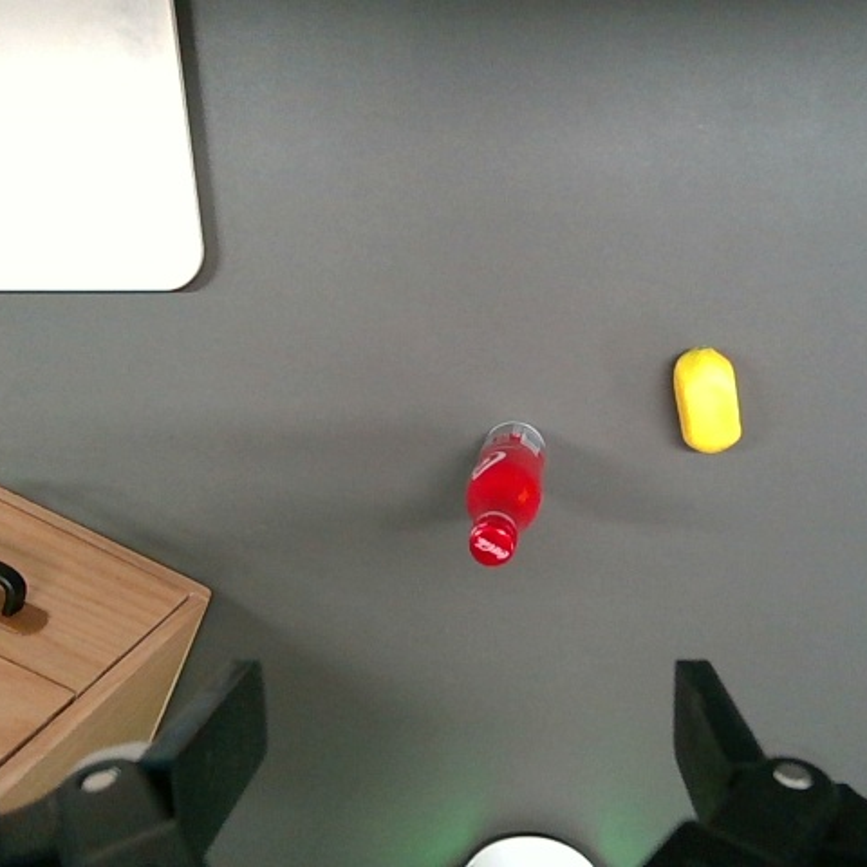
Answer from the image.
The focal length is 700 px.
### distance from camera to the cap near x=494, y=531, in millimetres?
Approximately 409 millimetres.

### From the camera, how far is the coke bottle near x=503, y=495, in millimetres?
It's about 452 millimetres away.

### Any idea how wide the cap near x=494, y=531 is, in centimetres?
Something like 2.8 centimetres.

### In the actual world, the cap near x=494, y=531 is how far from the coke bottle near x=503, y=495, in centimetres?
~4.7 centimetres

